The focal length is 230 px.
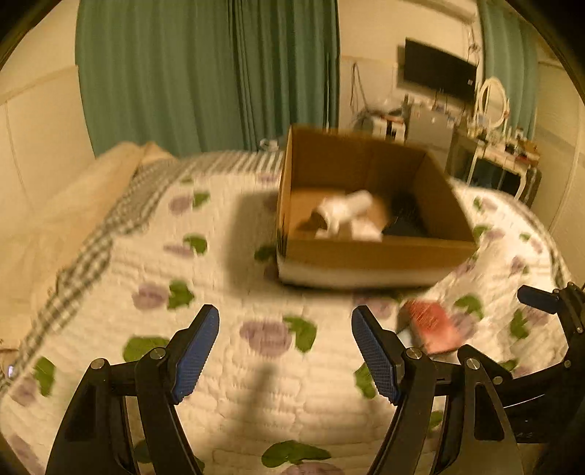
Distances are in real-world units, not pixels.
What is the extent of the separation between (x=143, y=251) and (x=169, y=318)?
0.10 meters

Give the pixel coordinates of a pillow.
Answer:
[73,205]

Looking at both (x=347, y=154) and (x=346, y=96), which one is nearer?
(x=347, y=154)

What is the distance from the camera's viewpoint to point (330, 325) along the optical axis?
8.43 inches

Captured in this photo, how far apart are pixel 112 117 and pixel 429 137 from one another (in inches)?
78.69

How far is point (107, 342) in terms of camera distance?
0.14m

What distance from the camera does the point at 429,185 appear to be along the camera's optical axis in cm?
27.4

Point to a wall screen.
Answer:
(439,69)

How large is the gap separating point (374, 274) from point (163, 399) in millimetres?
209

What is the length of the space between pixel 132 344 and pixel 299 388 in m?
0.15

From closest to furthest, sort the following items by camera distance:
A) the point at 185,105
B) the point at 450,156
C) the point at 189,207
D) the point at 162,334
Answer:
the point at 162,334
the point at 189,207
the point at 185,105
the point at 450,156

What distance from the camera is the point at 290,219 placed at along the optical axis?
0.32 m

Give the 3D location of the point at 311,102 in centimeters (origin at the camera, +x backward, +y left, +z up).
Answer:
(-174.1, -25.6, 136.2)

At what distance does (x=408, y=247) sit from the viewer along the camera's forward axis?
0.18m

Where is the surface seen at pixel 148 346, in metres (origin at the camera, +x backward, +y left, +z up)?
(-0.155, 0.116, -0.082)

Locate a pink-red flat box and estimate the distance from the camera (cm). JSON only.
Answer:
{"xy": [434, 325], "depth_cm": 19.5}

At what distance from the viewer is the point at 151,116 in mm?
886

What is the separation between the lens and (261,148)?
1.46 metres

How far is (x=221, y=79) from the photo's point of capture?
1391 mm

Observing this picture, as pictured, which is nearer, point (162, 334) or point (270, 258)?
point (162, 334)

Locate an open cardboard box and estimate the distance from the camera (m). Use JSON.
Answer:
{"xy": [366, 251], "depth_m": 0.185}
